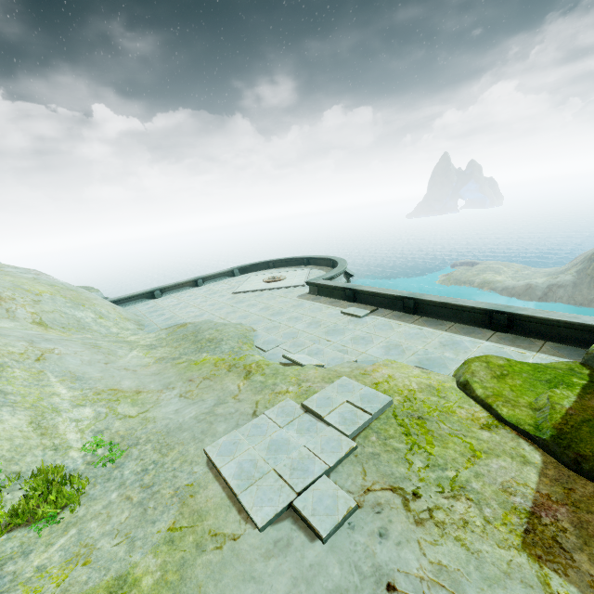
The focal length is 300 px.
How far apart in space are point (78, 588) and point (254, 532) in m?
2.52

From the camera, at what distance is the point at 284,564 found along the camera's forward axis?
4.37 meters

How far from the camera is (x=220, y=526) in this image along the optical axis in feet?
16.5

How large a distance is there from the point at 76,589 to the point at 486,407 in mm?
7951

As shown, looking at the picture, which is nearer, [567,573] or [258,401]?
[567,573]

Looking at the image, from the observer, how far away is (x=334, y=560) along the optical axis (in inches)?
171

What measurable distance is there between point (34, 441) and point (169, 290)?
19.7 metres

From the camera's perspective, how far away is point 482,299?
44.5 meters

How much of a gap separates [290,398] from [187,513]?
3.51 m

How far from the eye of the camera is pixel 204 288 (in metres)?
26.0

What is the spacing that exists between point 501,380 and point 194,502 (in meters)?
7.33

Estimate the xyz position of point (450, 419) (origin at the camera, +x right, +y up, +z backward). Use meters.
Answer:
(3.40, -2.70, -6.57)

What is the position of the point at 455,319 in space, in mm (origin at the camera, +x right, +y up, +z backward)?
(6668, -958, -12516)

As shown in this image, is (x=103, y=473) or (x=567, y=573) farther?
(x=103, y=473)

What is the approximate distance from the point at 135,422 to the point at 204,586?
4863 millimetres

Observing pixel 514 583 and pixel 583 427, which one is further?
pixel 583 427

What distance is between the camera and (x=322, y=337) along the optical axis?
12977 mm

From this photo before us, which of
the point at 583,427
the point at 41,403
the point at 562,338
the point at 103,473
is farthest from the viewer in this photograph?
the point at 562,338

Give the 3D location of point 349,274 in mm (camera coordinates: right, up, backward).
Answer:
(3895, 1689, -22062)

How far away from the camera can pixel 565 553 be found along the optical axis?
13.1 ft

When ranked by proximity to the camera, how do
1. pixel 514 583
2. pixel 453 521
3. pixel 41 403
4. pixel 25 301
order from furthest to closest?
pixel 25 301 → pixel 41 403 → pixel 453 521 → pixel 514 583

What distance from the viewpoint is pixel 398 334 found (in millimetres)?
12188

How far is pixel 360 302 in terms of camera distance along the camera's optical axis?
647 inches
